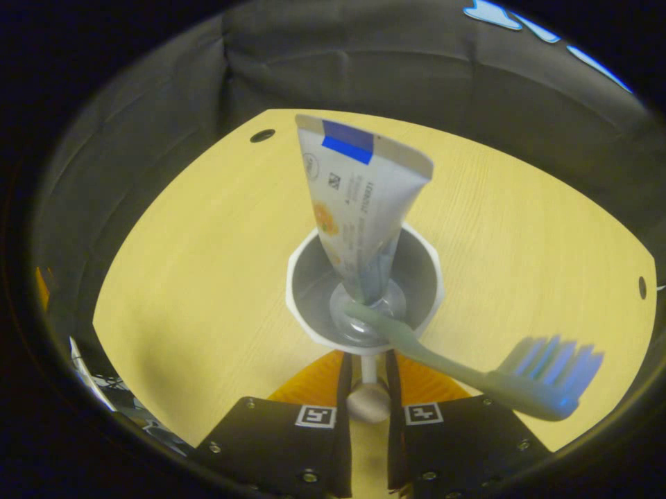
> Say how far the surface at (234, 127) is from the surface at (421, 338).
About 81.2 cm
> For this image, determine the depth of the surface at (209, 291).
About 23.0 cm
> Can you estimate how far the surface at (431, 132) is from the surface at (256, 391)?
About 50.3 cm
